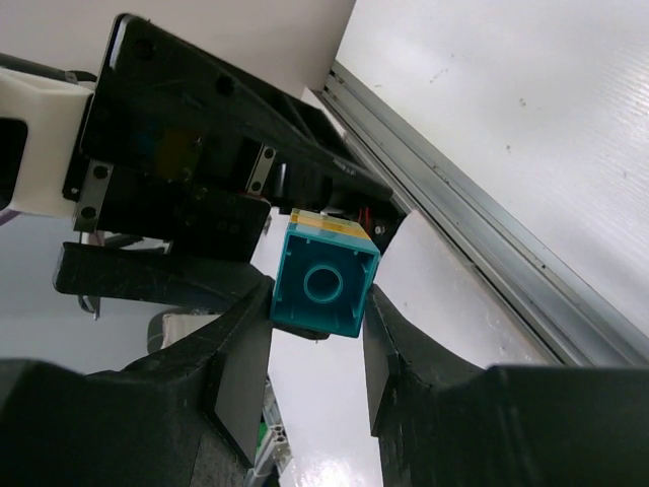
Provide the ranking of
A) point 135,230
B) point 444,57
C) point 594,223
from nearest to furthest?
point 135,230 → point 594,223 → point 444,57

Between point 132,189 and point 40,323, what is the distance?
2.813 meters

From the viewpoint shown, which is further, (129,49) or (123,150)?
(123,150)

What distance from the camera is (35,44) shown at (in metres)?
0.565

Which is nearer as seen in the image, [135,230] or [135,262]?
[135,262]

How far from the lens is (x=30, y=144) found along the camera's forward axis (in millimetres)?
162

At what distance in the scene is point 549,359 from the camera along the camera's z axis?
12.68 inches

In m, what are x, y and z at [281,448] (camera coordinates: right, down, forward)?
(-0.097, 0.388, 0.736)

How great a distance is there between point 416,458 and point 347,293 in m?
0.086

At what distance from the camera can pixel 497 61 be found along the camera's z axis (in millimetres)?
382

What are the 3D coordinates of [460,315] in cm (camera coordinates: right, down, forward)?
(12.7, 7.4, 39.7)

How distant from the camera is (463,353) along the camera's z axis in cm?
39.1

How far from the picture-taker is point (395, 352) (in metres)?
0.083

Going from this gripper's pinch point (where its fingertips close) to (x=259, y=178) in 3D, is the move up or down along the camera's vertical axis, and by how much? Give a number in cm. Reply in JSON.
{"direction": "up", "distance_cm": 5.5}

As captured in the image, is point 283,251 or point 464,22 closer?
point 283,251

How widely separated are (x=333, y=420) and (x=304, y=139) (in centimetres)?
53.7

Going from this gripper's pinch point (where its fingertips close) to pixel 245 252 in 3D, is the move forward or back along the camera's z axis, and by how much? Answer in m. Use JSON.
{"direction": "forward", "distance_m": 0.084}

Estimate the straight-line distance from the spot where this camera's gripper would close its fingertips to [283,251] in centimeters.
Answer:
2.4

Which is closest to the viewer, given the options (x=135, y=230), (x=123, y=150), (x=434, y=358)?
(x=434, y=358)

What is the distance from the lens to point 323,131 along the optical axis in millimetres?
207

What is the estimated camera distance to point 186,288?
7.13 inches

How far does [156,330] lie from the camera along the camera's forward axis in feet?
9.211

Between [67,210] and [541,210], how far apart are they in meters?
0.336

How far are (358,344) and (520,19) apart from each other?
0.421m

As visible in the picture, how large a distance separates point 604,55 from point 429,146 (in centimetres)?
19.4

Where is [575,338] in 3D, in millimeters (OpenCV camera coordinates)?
(192, 77, 313)

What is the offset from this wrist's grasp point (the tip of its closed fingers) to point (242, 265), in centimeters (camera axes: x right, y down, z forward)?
(-4.3, -0.6, 6.8)
